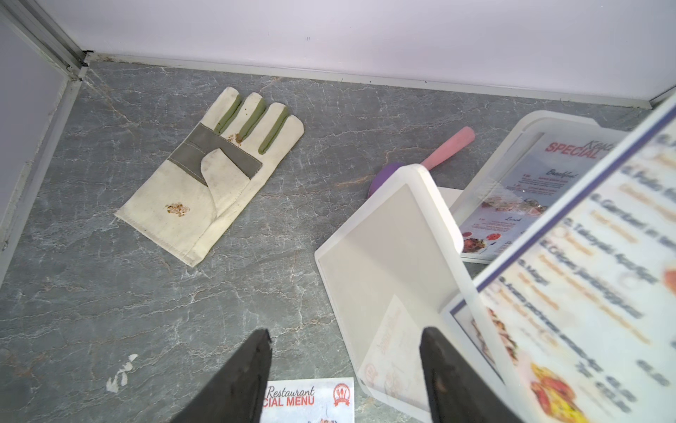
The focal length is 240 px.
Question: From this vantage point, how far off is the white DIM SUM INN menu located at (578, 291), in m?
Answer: 0.11m

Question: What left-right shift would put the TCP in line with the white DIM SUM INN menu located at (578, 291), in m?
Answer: Right 0.11m

